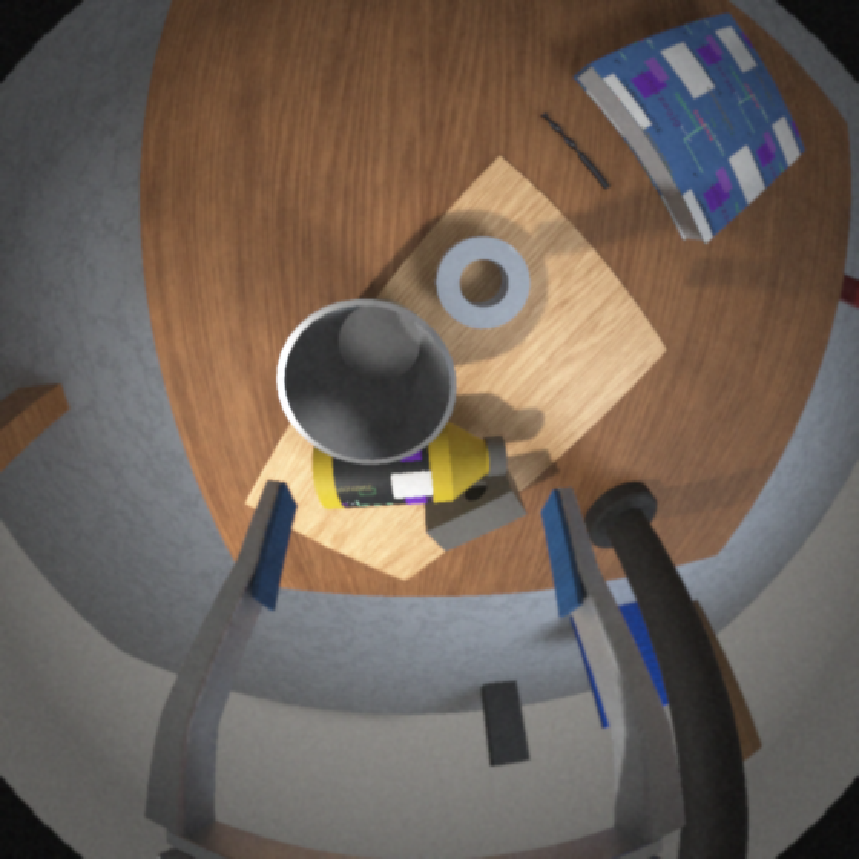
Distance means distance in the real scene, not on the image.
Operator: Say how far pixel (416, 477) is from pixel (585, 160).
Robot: About 252 mm.
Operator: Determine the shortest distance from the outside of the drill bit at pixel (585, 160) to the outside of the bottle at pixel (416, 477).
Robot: About 202 mm.
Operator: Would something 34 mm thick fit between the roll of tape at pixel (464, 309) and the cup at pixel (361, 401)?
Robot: No.
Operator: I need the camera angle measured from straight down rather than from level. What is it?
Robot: About 32 degrees.
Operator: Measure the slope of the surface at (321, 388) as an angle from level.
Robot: About 80 degrees.
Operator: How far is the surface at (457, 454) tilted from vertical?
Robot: About 38 degrees.
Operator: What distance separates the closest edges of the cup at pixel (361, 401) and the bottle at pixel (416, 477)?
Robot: About 18 mm.
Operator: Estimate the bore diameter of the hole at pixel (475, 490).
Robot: About 22 mm.
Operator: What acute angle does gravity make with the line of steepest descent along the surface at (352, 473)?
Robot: About 59 degrees.
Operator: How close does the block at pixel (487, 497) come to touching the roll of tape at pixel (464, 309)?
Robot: About 122 mm.
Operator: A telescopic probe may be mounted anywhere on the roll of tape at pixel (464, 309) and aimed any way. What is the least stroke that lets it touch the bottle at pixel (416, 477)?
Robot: About 70 mm.
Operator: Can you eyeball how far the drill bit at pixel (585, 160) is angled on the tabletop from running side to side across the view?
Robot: About 43 degrees.
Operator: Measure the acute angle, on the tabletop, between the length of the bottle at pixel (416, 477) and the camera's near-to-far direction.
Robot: About 90 degrees.
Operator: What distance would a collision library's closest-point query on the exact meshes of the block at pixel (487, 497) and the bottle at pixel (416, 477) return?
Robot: About 13 mm.
